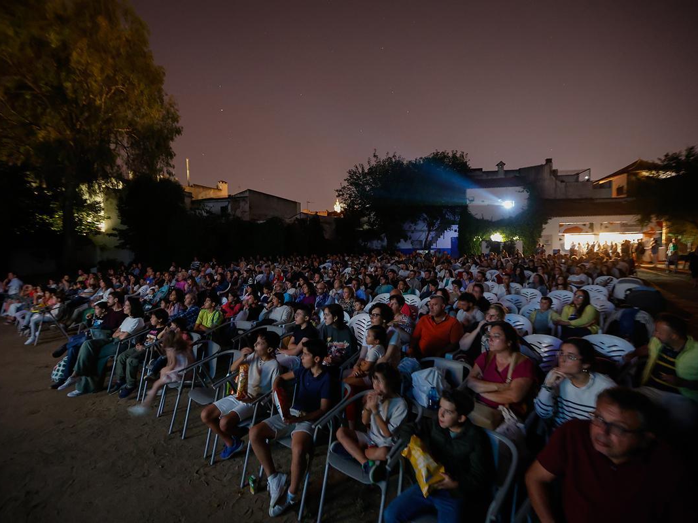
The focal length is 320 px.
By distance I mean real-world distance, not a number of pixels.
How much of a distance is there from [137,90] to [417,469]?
2316 centimetres

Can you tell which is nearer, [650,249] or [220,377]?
[220,377]

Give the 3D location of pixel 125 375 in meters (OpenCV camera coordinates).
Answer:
(-3.53, 1.80, 5.02)

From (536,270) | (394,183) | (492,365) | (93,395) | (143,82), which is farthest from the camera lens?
(394,183)

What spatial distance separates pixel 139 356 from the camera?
16.6ft

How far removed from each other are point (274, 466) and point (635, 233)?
1164 inches

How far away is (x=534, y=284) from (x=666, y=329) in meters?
4.93

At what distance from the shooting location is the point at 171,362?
445 cm

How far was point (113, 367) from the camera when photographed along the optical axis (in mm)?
5187

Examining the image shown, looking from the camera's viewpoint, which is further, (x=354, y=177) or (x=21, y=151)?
(x=354, y=177)

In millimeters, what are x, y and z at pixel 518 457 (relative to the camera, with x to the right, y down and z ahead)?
(1073, 1248, 2075)

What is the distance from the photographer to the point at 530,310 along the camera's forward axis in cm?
589

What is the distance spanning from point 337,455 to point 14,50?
22395 mm

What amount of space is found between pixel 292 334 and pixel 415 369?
1.98 meters

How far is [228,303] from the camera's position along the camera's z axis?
281 inches

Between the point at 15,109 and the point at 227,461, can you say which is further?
the point at 15,109

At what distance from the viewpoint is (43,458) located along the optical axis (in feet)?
11.4

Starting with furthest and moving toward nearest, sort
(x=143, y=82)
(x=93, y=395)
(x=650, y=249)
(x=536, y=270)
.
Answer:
(x=650, y=249) → (x=143, y=82) → (x=536, y=270) → (x=93, y=395)

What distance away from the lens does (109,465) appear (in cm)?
336

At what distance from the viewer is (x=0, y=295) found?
10.8m

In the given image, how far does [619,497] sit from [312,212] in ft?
208

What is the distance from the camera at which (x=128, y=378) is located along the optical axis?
16.1 feet

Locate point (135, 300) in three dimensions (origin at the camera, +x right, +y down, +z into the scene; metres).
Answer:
(-4.12, 0.74, 6.13)
